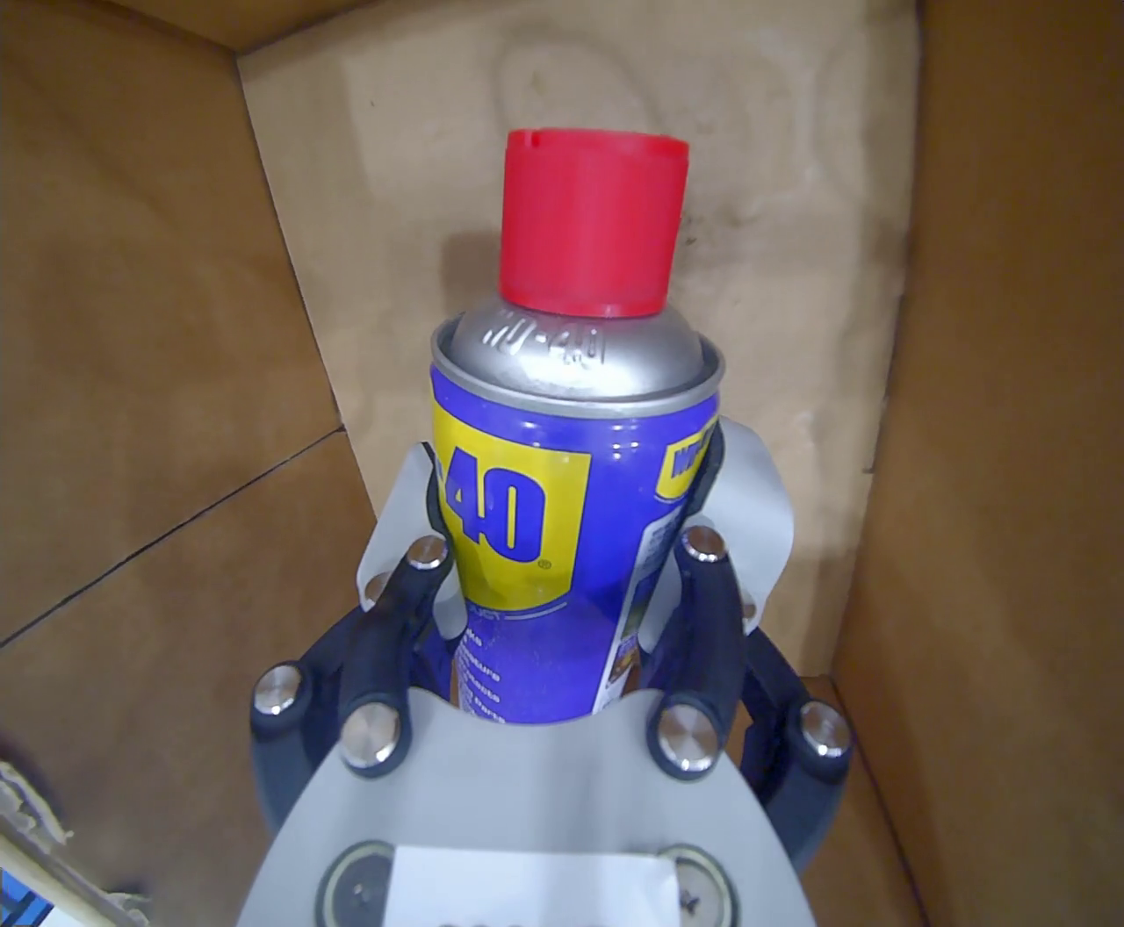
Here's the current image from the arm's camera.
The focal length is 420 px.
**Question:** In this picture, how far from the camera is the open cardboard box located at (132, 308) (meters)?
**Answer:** Approx. 0.110 meters

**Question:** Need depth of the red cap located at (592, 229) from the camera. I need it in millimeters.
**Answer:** Approx. 68 millimeters

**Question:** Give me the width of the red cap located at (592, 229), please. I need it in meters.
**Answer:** Approx. 0.032 meters

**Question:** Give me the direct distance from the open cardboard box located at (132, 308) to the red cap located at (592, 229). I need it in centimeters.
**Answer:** Approx. 12.9 centimeters

